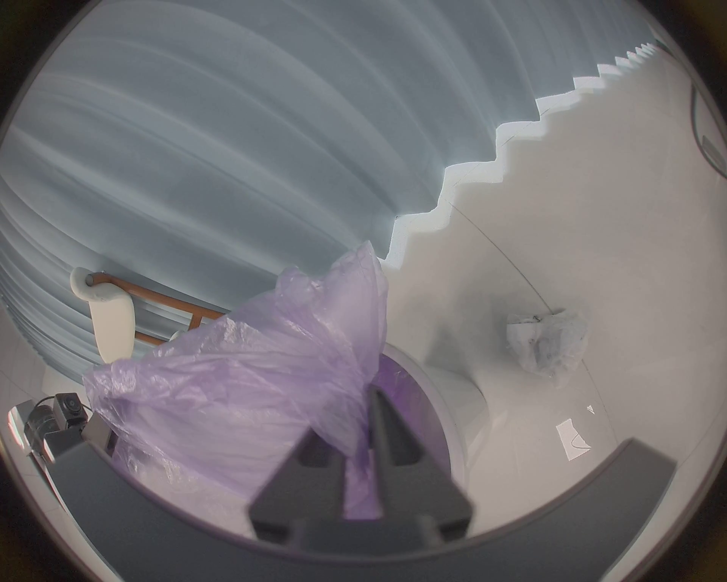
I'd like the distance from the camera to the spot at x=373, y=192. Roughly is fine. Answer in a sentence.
Measured from the camera, the spot at x=373, y=192 is 0.44 m away.
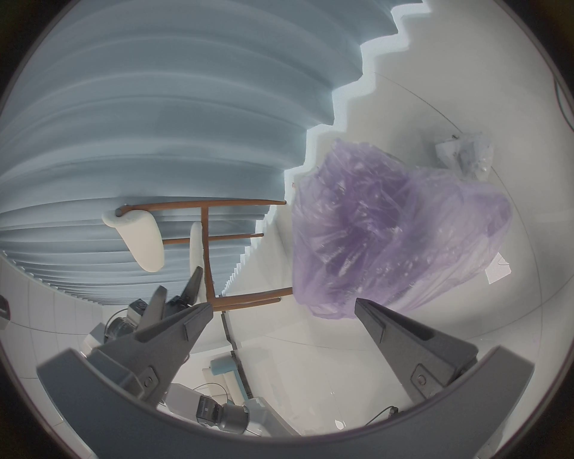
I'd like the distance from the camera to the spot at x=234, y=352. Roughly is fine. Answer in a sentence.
Measured from the camera, the spot at x=234, y=352 is 2.69 m away.
